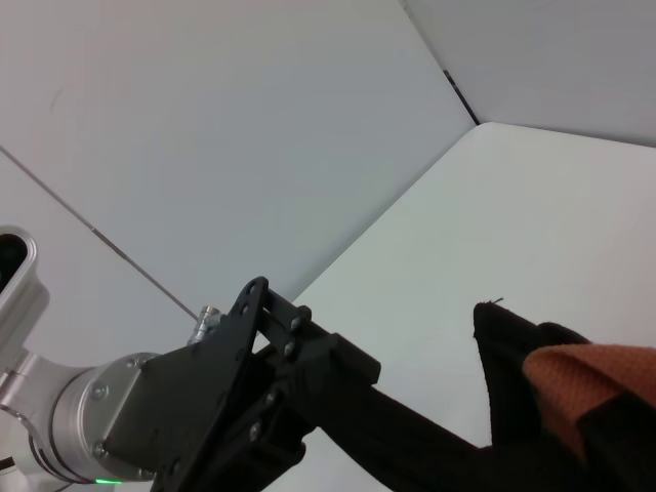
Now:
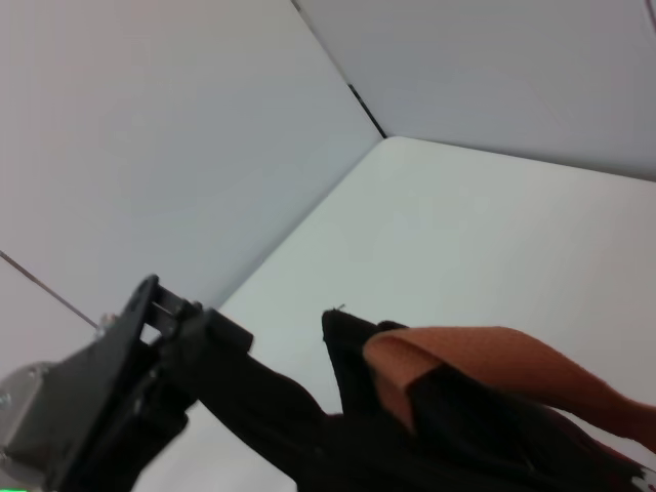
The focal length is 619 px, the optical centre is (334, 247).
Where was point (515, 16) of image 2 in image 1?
out of view
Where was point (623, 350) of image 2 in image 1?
out of view
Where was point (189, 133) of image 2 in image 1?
[277, 117]
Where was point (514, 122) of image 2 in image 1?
[626, 105]
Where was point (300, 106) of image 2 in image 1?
[391, 90]
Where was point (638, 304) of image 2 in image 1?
out of view
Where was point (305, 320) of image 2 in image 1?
[388, 310]
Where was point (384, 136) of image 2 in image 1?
[477, 122]
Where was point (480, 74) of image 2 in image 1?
[590, 52]
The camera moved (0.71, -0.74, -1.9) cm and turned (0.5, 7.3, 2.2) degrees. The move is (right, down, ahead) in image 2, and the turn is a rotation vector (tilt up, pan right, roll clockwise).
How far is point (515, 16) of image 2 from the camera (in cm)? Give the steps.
Same point in image 1: out of view, so can't triangulate
Estimated depth ≈ 46.1 cm
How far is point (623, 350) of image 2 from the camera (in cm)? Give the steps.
Same point in image 1: out of view, so can't triangulate
Estimated depth ≈ 39.7 cm
